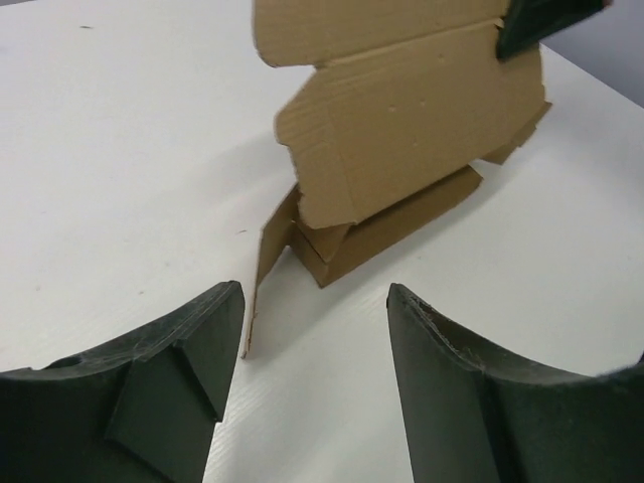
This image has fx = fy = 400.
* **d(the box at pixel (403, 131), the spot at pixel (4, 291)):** 29 cm
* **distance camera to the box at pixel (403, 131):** 24 cm
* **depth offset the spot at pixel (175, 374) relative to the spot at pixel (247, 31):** -40 cm
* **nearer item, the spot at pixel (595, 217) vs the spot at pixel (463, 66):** The spot at pixel (463, 66)
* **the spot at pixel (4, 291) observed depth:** 27 cm
